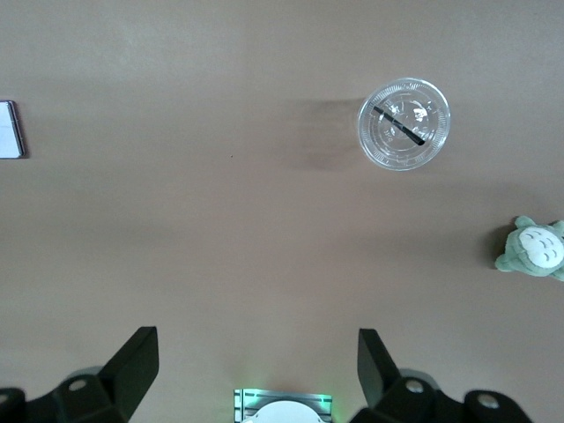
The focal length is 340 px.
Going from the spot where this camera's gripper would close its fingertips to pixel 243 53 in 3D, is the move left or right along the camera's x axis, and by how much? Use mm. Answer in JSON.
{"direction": "left", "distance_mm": 47}

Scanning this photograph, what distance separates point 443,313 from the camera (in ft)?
1.975

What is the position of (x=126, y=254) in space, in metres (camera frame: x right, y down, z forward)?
(-0.276, 0.072, 0.595)

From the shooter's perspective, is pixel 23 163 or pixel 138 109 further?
pixel 23 163

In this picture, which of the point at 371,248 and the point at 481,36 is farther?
the point at 371,248

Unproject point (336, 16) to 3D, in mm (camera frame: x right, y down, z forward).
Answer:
(71, -267, 460)

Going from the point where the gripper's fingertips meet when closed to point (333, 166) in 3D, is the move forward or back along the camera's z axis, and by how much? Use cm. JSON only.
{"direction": "forward", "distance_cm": 36.3}

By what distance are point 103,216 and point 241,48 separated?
1.163 feet

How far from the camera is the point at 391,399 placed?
99mm

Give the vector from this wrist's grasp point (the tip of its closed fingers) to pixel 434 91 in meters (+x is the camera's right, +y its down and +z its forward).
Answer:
(0.168, -0.187, 0.190)

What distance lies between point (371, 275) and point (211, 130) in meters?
0.355

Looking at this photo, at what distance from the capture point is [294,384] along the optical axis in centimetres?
67.1

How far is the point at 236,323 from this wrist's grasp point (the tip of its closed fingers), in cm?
49.5

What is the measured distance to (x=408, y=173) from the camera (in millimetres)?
525

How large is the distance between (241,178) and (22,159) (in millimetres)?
357

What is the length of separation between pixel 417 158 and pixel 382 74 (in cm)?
17.3

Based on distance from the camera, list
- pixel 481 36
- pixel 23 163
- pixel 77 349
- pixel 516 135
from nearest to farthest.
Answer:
pixel 481 36
pixel 516 135
pixel 23 163
pixel 77 349

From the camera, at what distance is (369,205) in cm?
54.5

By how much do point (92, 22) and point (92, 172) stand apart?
0.720 feet

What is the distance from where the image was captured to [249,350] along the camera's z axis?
2.129 ft

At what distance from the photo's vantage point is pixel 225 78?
1.617 ft

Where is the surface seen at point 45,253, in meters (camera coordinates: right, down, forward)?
(-0.425, 0.072, 0.602)

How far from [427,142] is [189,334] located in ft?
1.746

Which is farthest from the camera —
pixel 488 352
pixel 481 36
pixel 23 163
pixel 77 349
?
pixel 77 349

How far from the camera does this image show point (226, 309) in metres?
0.622

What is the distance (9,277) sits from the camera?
62.2cm
